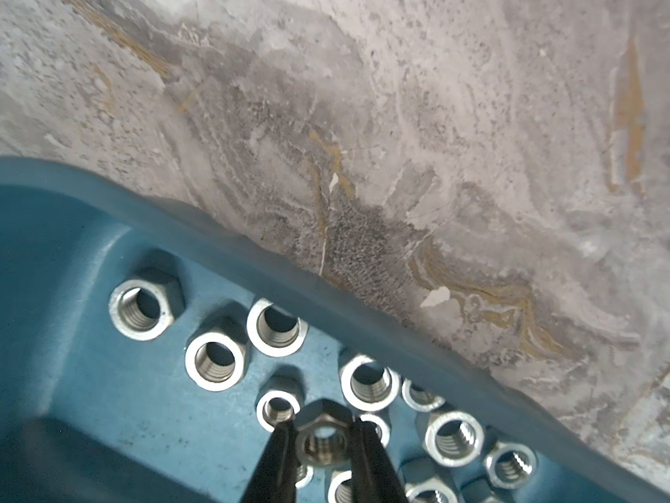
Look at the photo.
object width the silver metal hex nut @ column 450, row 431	1.0 inches.
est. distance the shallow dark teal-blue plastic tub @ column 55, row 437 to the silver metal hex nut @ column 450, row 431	6.9 inches.
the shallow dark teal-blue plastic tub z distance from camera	5.7 inches.
